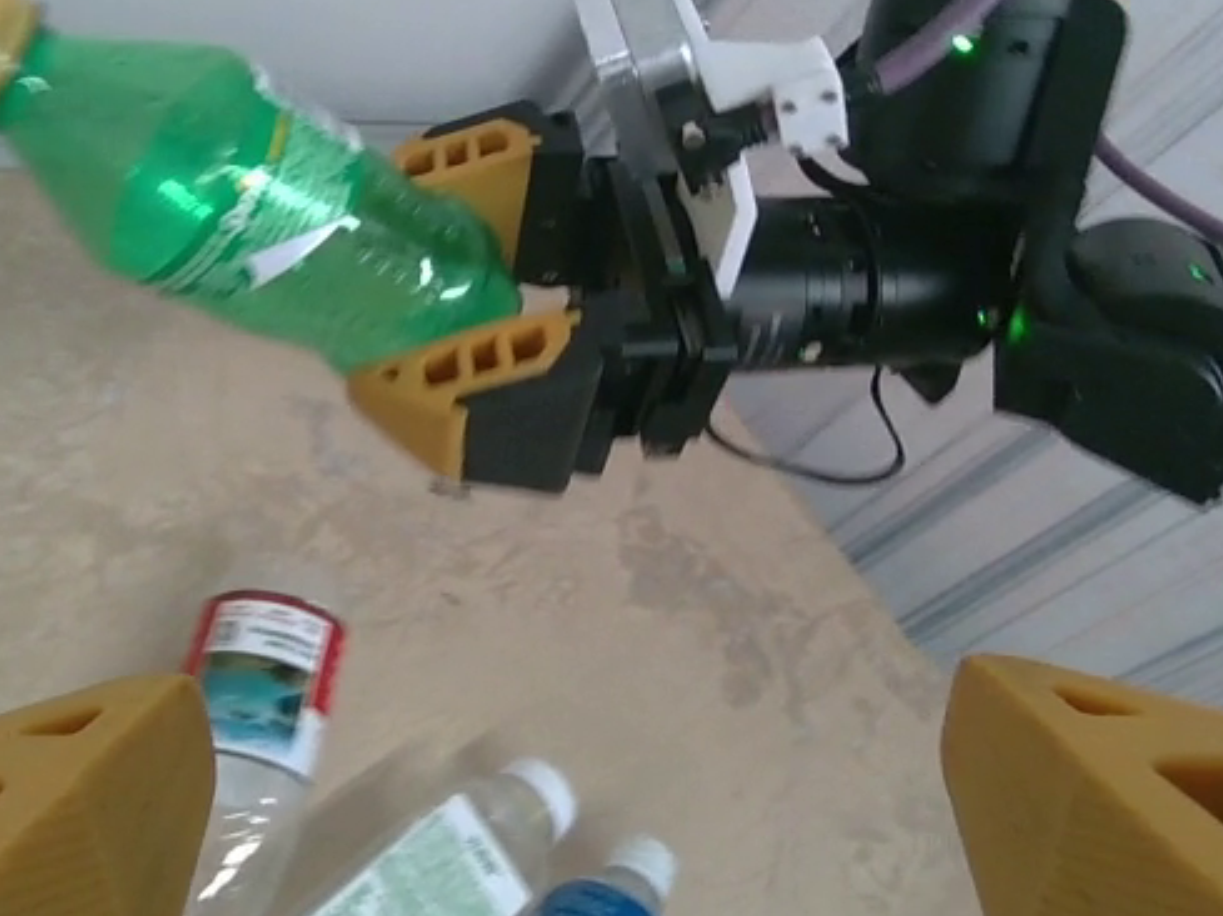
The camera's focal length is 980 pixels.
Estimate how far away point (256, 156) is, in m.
0.219
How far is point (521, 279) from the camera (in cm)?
33.1
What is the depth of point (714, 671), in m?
0.612
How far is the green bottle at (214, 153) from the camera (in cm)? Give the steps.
Physical span ≈ 5.7 cm
Opposite edges: (155, 288), (254, 63)
Apparent span = √((254 - 155)² + (288 - 63)²) = 246 px
Distance = focal length · physical span / apparent span = 980 · 5.7 / 246 = 22.7 cm
